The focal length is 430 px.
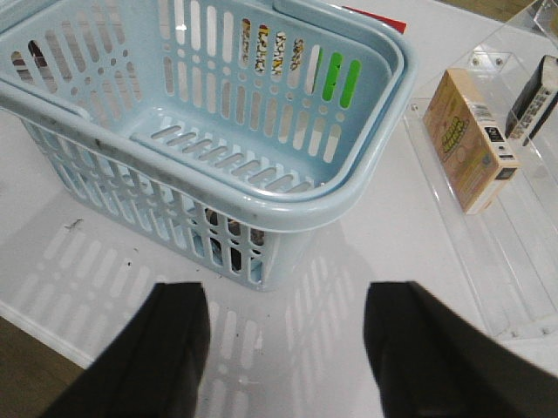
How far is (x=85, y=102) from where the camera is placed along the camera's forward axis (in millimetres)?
436

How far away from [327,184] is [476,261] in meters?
0.28

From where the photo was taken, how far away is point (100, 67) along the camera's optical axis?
441mm

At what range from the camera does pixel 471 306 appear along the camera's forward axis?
42.3 cm

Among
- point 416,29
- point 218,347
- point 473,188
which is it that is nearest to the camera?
point 218,347

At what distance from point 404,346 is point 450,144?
46.1cm

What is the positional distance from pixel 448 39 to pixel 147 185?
576 millimetres

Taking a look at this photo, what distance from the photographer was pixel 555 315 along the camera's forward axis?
1.332ft

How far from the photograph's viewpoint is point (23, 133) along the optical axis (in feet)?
1.64

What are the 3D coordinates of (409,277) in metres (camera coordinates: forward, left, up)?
(0.436, -0.134, -0.079)

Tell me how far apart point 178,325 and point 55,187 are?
0.43 metres

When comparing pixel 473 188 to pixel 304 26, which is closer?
pixel 304 26

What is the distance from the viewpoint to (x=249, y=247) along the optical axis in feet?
1.07

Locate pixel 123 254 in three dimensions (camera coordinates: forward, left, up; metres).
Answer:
(0.421, 0.149, -0.055)

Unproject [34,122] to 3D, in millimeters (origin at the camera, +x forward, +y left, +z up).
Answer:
(287, 160, 51)

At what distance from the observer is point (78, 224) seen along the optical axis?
1.432 ft

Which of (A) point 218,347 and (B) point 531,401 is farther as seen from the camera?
(A) point 218,347

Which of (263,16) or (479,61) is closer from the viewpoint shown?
(263,16)

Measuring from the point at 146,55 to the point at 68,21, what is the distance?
0.332 ft

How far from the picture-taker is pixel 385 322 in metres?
0.10

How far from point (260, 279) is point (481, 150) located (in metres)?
0.26

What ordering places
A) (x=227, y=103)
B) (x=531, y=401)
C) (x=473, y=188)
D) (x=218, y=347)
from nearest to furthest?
1. (x=531, y=401)
2. (x=218, y=347)
3. (x=473, y=188)
4. (x=227, y=103)

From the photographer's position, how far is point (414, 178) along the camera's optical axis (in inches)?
20.32
